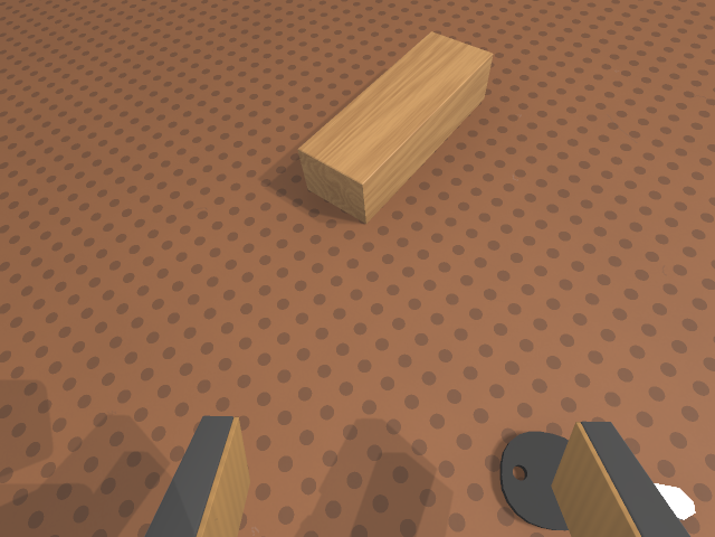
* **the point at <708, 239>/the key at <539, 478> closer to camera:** The key at <539, 478>.
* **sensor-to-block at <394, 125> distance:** 6.7 inches.
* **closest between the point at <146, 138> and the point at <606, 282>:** The point at <606, 282>.
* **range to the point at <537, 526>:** 4.6 inches.
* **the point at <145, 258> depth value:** 6.9 inches.
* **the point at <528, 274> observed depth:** 6.3 inches.
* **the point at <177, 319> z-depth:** 6.3 inches.
